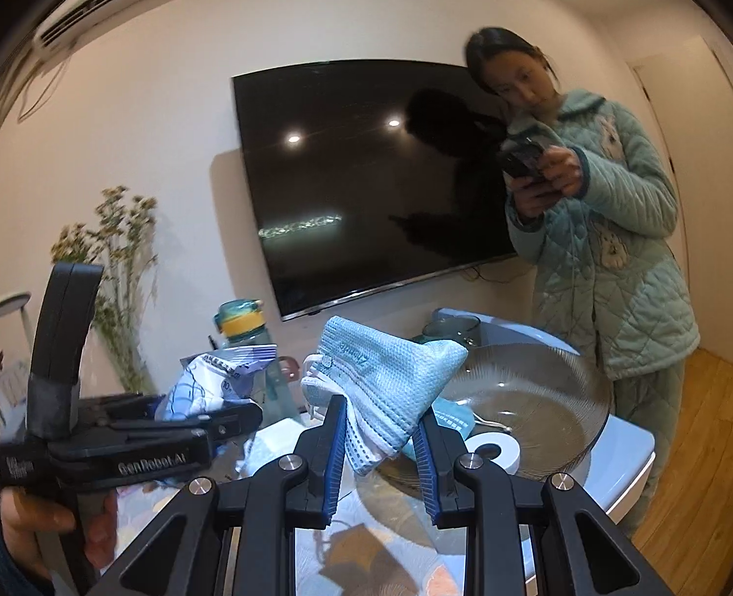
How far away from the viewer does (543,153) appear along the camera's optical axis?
338 mm

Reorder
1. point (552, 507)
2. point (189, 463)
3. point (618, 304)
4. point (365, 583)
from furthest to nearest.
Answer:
point (618, 304), point (365, 583), point (189, 463), point (552, 507)

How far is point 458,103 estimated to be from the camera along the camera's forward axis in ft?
2.029

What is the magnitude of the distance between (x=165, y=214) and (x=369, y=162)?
46.1 cm

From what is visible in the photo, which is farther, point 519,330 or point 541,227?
point 541,227

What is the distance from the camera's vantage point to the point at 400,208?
59.6 centimetres

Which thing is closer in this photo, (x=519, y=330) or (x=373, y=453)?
(x=373, y=453)

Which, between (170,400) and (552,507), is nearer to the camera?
(552,507)

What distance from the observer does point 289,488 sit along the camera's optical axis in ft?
0.215

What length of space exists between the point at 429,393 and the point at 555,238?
53.4 centimetres

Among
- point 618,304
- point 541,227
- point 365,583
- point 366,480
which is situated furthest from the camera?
point 541,227

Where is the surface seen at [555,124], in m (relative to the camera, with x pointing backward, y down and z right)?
(-0.474, -0.385, 0.393)

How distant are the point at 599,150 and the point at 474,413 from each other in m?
0.529

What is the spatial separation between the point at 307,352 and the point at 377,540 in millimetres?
492

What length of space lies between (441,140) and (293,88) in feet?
1.145

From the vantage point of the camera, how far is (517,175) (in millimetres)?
403

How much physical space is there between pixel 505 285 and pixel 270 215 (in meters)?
0.624

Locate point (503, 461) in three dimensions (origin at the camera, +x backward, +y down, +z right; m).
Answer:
(-0.237, 0.154, 0.132)

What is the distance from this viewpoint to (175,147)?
1.762 ft

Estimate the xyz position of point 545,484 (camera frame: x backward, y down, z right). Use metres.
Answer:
(-0.057, 0.048, 0.047)

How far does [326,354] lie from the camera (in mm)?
141

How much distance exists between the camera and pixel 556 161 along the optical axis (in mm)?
334

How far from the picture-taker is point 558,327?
0.499 meters
